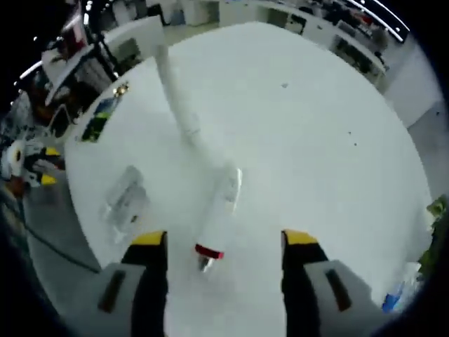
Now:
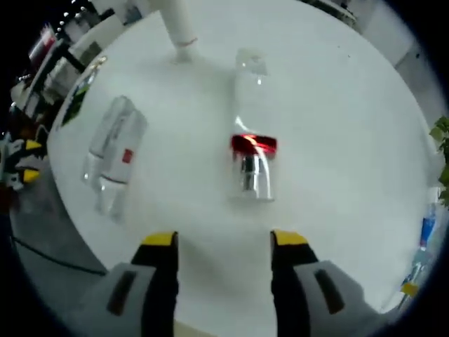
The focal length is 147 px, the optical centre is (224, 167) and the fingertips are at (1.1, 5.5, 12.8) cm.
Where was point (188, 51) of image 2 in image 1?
[192, 138]
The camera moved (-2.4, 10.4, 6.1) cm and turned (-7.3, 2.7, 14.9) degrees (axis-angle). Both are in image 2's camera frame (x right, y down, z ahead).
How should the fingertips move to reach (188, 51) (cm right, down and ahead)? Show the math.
Same point in image 1: (192, 138)
Lens distortion: too large to triangulate
Depth ≈ 15.6 cm
Right of the camera ≈ -5.2 cm
Down from the camera ≈ -16.4 cm
From the fingertips = (right, down, depth) − fingertips = (-5.2, -16.4, 15.6) − (1.1, 5.5, 12.8) = (-6.3, -21.9, 2.8) cm
Between the fingers? no
